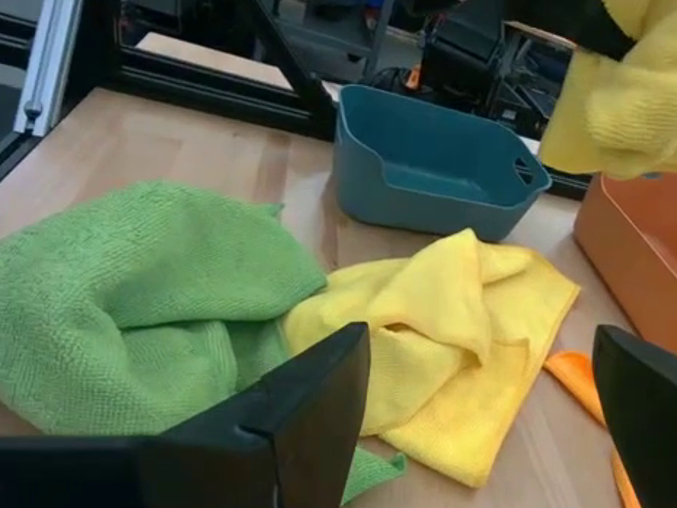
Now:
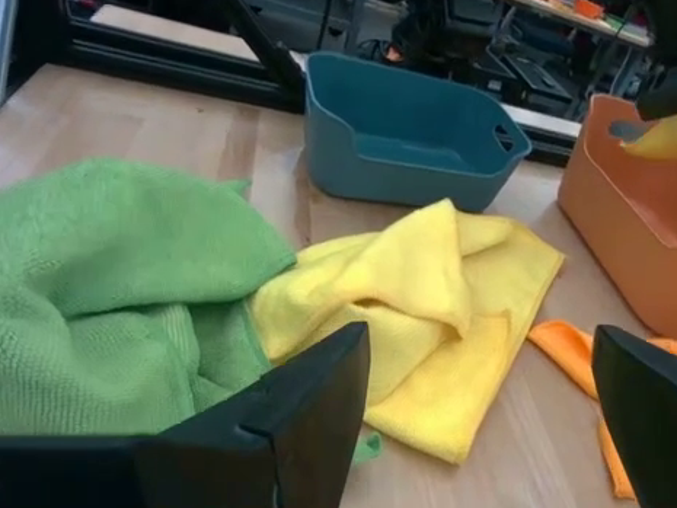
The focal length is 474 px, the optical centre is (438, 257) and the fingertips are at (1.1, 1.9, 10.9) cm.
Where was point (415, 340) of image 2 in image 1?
[438, 365]
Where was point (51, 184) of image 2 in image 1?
[112, 204]
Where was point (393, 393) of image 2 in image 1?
[416, 416]
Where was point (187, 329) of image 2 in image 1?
[225, 346]
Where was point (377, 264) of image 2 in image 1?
[406, 289]
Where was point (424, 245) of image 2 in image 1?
[448, 272]
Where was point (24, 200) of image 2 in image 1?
[89, 219]
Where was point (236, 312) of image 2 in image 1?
[269, 331]
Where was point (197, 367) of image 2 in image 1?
[235, 382]
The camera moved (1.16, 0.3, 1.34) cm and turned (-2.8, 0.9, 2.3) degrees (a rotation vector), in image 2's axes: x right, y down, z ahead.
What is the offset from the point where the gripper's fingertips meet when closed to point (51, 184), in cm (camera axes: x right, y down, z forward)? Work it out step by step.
Match in image 1: (112, 204)
Lens distortion: small
Without the rotation = (112, 204) rotated by (2.8, -0.9, -2.3) degrees = (97, 193)
Shift in x = 97 - 51 = 46 px
Pixels from centre = 97 - 438 = -341 px
Depth = (focal length * move right - pixels from centre * move ahead) / shift = (474 * 1.16 - (-341) * 1.34) / 46 = (549.84 - (-456.94)) / 46 = 1006.78 / 46 = 21.9 cm
Right of the camera ~ -18.1 cm
Down from the camera ~ -3.4 cm
Offset = (right, down, depth) - fingertips = (-18.1, -3.4, 21.9) - (1.1, 1.9, 10.9) = (-19.2, -5.3, 11.0) cm
Would the fingertips close on that exact spot? no
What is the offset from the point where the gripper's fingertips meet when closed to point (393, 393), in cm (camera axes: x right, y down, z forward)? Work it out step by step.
Match in image 1: (416, 416)
Lens distortion: small
Without the rotation = (416, 416) rotated by (2.8, -0.9, -2.3) degrees = (415, 392)
Shift in x = 415 - 393 = 22 px
Pixels from centre = 415 - 438 = -23 px
Depth = (focal length * move right - pixels from centre * move ahead) / shift = (474 * 1.16 - (-23) * 1.34) / 22 = (549.84 - (-30.82)) / 22 = 580.66 / 22 = 26.4 cm
Right of the camera = (x - centre x) * depth / focal length = (393 - 438) * 26.4 / 474 = -2.5 cm
Down from the camera = (y - centre y) * depth / focal length = (393 - 257) * 26.4 / 474 = 7.6 cm
Offset = (right, down, depth) - fingertips = (-2.5, 7.6, 26.4) - (1.1, 1.9, 10.9) = (-3.6, 5.7, 15.5) cm
Would the fingertips close on that exact spot? no
